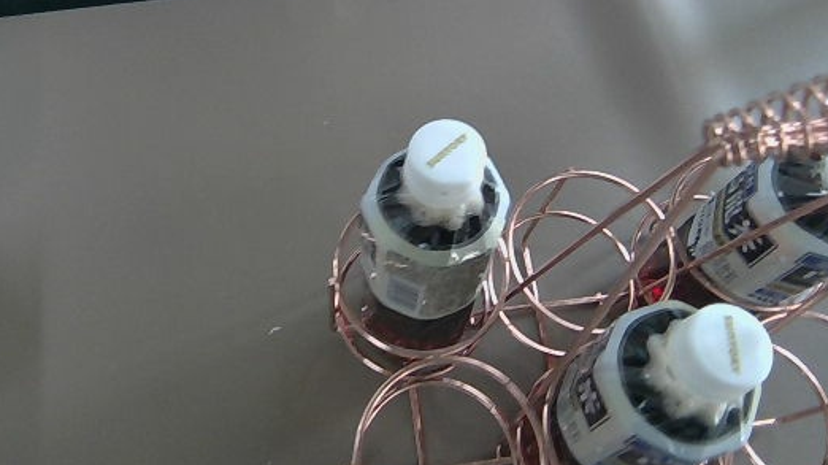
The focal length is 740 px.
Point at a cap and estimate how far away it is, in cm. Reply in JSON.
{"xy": [717, 348], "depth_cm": 25.1}
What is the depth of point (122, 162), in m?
0.508
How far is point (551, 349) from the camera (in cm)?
46.1
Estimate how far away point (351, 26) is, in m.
0.565
